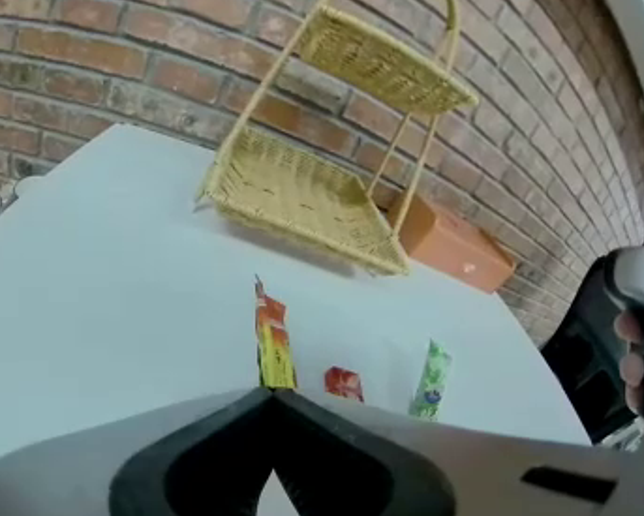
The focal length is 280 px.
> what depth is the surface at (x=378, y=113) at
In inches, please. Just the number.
18.1
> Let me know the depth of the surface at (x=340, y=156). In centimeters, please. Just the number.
49.6
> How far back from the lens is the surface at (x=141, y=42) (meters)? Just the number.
0.294
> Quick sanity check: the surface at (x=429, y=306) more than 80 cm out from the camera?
No
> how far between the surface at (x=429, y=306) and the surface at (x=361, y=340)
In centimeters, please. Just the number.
16.5
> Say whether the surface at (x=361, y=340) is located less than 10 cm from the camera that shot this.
No
